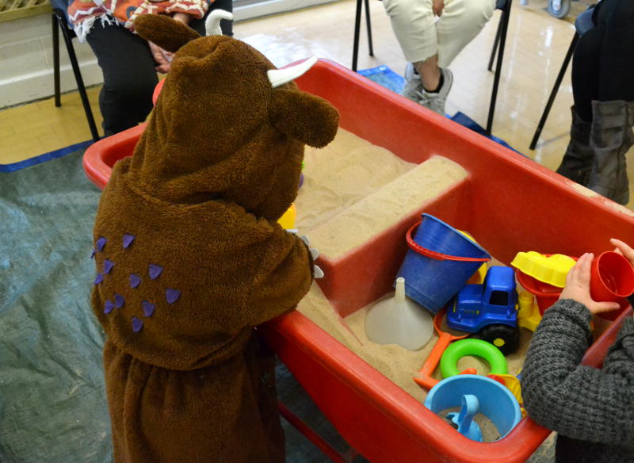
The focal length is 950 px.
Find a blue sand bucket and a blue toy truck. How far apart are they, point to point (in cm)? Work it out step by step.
Blue sand bucket: at (438, 262), depth ≈ 167.0 cm
Blue toy truck: at (489, 309), depth ≈ 167.7 cm
Offset across the image ≈ 12.2 cm
Depth offset = 167.7 - 167.0 = 0.7 cm
Distance = sqrt(offset across the image^2 + depth offset^2) = sqrt(12.2^2 + 0.7^2) = 12.2 cm
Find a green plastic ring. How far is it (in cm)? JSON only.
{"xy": [471, 350], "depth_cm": 167.6}
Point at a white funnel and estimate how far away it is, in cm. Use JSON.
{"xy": [399, 321], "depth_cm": 168.4}
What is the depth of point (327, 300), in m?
1.675
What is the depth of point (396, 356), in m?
1.662
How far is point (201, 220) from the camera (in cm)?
133.9
